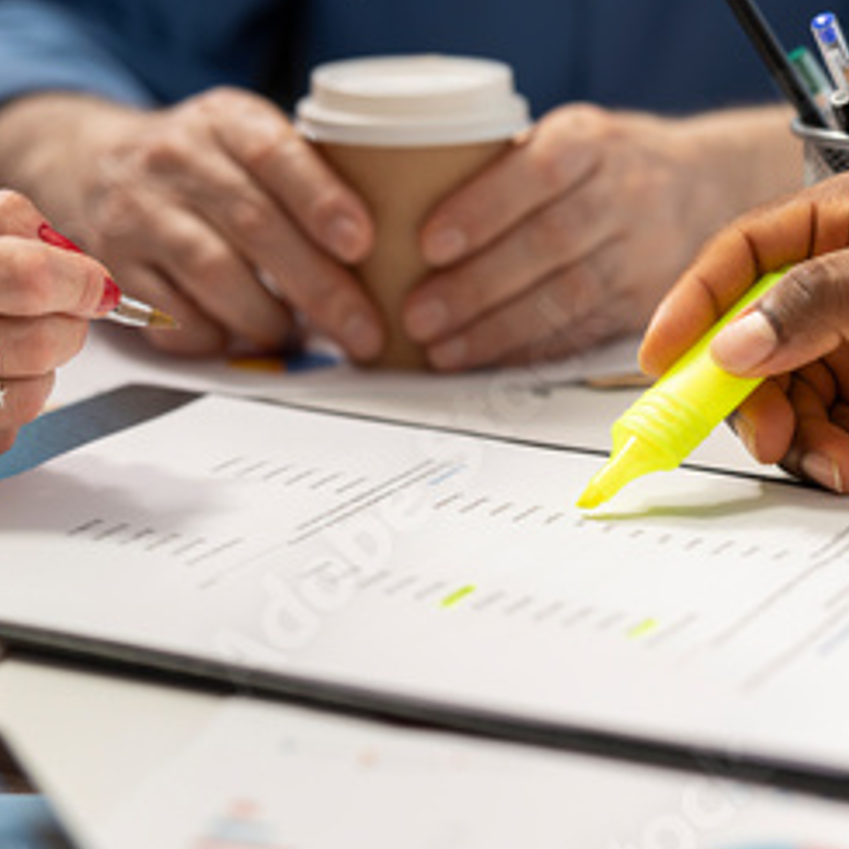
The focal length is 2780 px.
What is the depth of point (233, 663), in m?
0.644
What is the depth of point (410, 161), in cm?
88.1
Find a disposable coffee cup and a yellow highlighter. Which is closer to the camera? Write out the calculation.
Disposable coffee cup: pixel (407, 154), depth ≈ 88.0 cm
Yellow highlighter: pixel (677, 410), depth ≈ 74.9 cm
Compare the depths: 74.9 < 88.0
Answer: yellow highlighter
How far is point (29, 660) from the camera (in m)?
0.664
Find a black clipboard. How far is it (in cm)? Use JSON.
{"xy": [220, 677], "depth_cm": 64.3}
